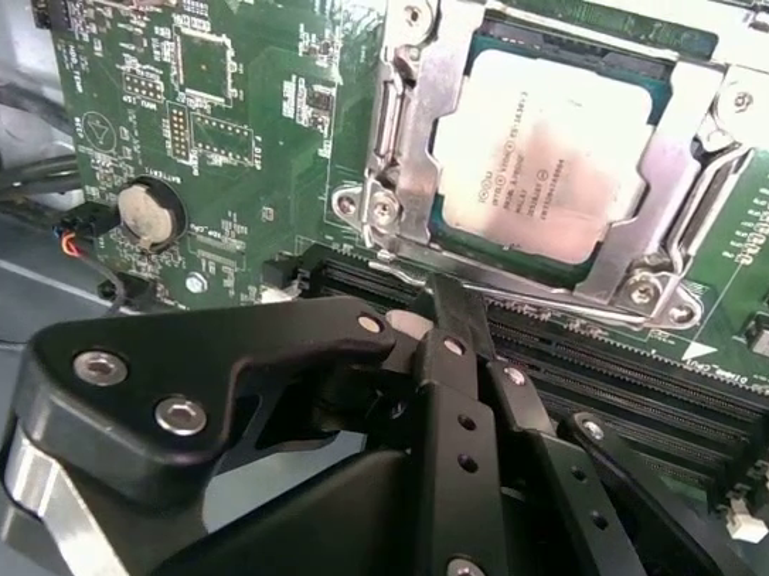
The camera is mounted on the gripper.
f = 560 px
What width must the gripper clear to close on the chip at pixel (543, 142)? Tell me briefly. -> roughly 4.9cm
